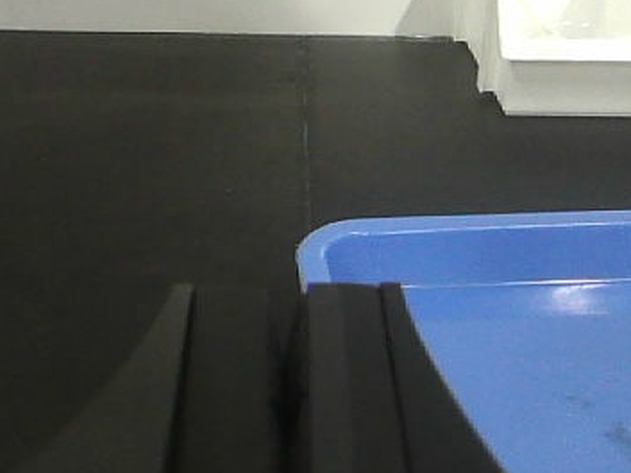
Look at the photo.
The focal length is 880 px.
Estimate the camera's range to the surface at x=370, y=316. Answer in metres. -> 0.105
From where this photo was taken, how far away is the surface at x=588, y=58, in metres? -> 0.627
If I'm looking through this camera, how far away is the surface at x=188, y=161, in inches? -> 22.7
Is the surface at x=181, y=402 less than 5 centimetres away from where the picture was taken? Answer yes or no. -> No
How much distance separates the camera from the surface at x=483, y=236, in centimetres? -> 45.6
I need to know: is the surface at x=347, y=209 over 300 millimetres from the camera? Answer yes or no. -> Yes
